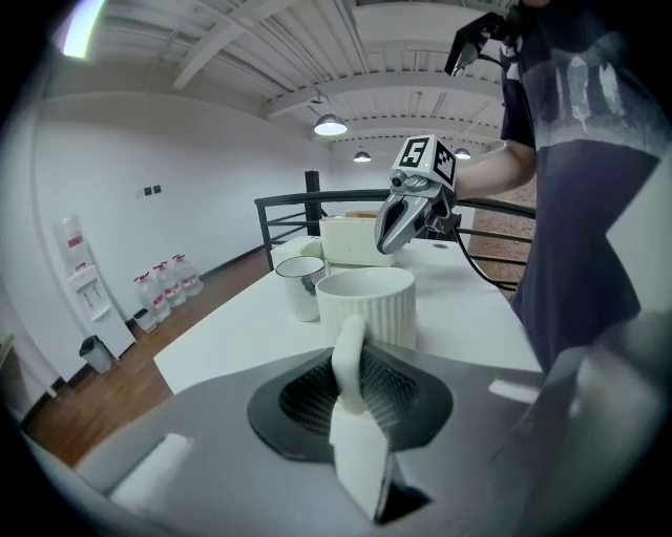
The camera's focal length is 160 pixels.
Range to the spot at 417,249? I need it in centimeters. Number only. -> 54.7
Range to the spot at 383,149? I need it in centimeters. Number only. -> 360.0
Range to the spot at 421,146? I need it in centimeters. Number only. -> 18.7
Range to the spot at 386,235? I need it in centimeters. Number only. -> 23.4
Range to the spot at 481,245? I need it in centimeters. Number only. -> 293.7
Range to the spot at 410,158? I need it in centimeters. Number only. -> 20.9
